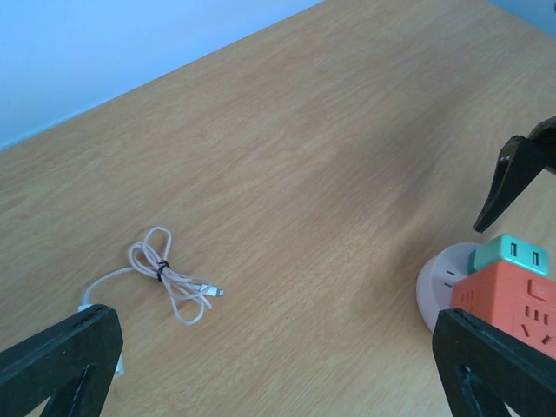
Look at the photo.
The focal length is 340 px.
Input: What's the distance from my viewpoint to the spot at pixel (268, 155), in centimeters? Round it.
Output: Depth: 39cm.
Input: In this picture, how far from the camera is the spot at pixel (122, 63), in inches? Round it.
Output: I'd say 15in.
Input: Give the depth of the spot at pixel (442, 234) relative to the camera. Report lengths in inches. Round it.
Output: Its depth is about 14in.
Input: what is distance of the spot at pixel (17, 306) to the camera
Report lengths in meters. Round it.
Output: It's 0.28m away.
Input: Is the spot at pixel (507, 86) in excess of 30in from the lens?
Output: No.
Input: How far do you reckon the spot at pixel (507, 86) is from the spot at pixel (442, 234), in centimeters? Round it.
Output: It's about 30cm.
